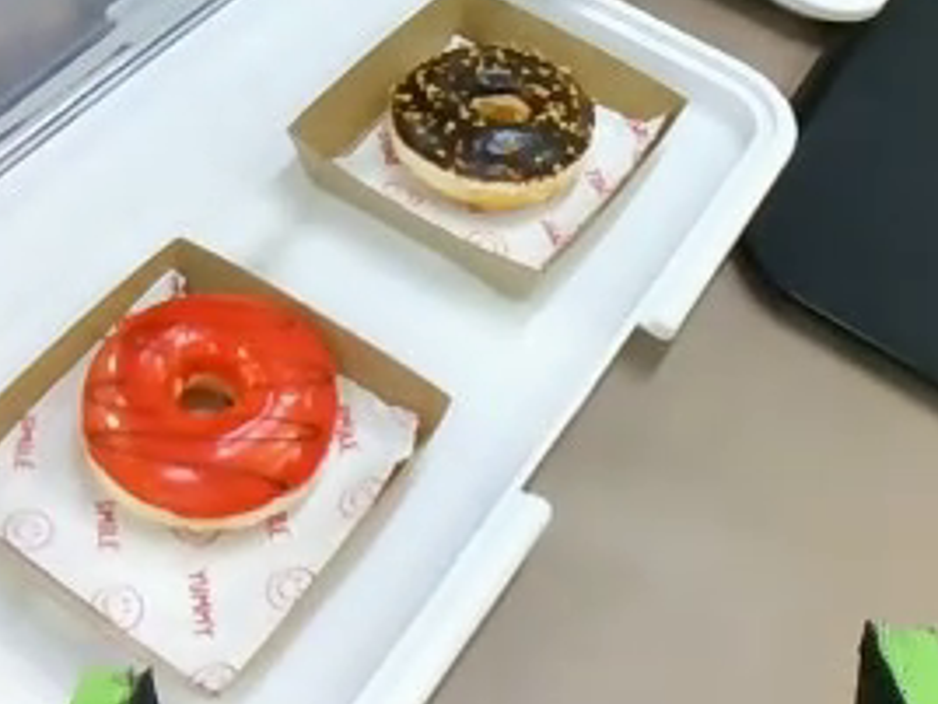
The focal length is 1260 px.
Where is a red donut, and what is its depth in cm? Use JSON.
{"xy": [211, 387], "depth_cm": 46.1}
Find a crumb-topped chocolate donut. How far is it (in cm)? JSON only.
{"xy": [491, 124], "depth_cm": 56.3}
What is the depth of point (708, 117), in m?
0.621
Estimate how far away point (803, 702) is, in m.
0.450
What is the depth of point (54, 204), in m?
0.534
